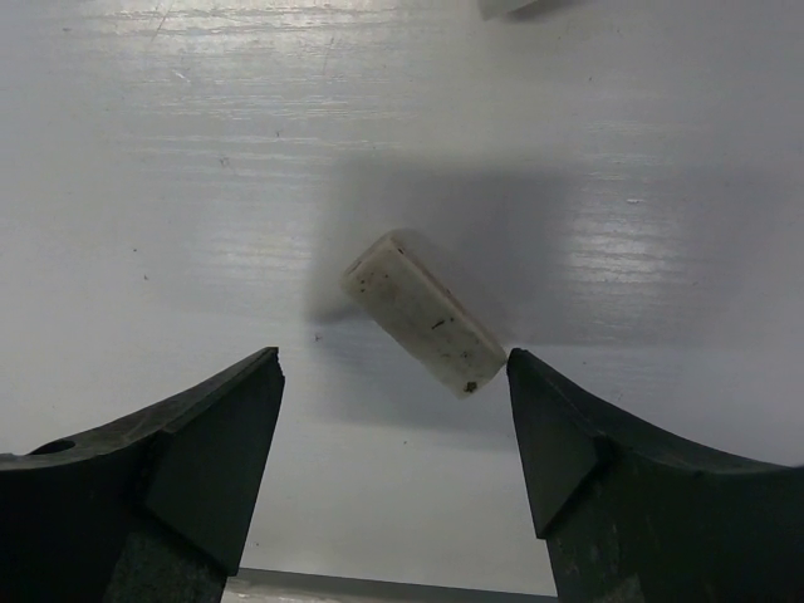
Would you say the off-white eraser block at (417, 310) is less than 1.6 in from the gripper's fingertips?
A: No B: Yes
B
